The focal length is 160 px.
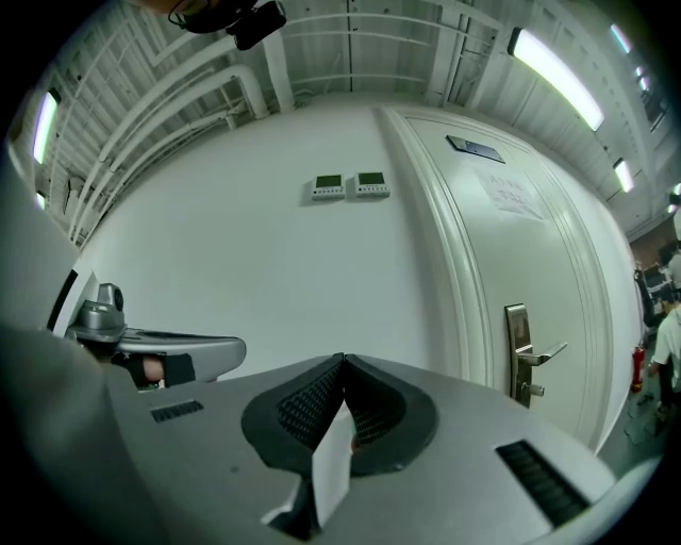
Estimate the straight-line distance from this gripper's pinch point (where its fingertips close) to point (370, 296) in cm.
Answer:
20.4

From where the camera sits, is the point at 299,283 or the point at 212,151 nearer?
the point at 299,283

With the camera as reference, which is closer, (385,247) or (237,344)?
(237,344)

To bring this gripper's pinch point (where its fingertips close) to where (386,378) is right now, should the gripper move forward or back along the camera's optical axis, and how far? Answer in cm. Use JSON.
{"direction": "back", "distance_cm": 3.4}

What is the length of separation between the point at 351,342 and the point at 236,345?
19.3cm

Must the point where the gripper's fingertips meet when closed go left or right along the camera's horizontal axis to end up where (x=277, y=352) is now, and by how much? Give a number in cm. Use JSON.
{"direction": "left", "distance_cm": 11.6}

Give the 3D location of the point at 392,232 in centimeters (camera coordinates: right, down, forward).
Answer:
(11.1, -8.9, 34.7)

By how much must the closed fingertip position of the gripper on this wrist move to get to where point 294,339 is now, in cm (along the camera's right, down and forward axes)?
(-8.3, 7.1, 17.3)

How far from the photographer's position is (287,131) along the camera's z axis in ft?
1.847

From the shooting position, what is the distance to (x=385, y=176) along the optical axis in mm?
395

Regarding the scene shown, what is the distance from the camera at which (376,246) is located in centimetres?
33.7

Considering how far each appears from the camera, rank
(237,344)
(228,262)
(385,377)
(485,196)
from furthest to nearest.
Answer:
(485,196) > (228,262) > (237,344) > (385,377)

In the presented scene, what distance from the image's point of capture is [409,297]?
0.971 ft

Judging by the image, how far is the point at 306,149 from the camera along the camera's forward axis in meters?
0.487

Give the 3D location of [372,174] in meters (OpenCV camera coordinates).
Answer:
(0.084, -0.272, 0.401)

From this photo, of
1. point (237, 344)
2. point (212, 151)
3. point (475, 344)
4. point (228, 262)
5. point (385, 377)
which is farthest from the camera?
point (212, 151)

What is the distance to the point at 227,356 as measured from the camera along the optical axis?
122 millimetres

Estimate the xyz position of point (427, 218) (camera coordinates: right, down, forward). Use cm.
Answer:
(19.8, -12.6, 34.2)

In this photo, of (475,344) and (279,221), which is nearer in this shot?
(475,344)

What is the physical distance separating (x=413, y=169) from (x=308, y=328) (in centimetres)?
48.4

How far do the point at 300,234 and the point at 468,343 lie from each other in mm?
422

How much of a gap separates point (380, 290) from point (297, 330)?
17.5cm

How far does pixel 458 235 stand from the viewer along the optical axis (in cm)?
33.5

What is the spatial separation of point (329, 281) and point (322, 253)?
0.063m

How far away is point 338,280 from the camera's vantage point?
31.5cm

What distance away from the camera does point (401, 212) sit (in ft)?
1.201

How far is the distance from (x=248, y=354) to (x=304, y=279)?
19.1 centimetres
